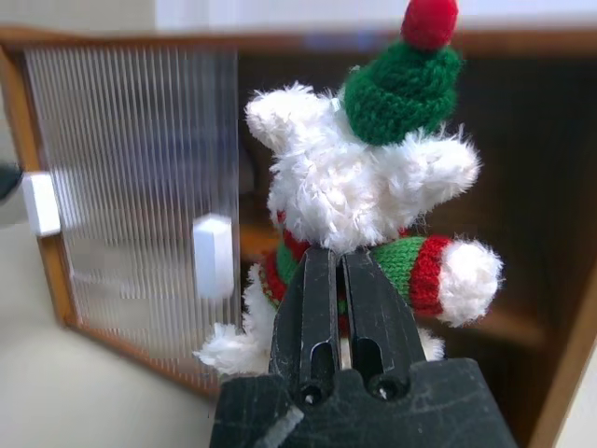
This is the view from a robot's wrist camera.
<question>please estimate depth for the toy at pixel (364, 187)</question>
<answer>About 0.110 m.</answer>
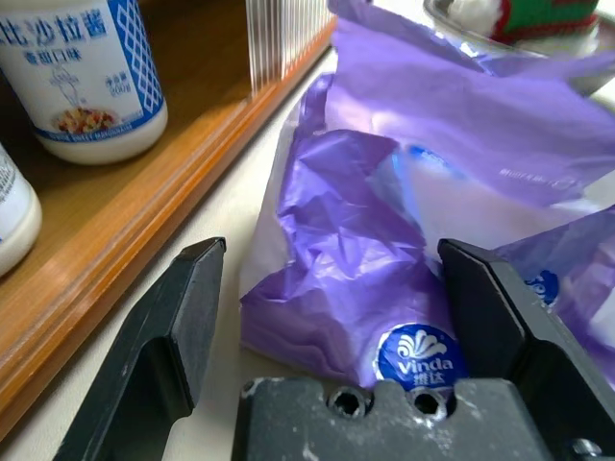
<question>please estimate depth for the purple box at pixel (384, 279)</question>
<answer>About 0.104 m.</answer>
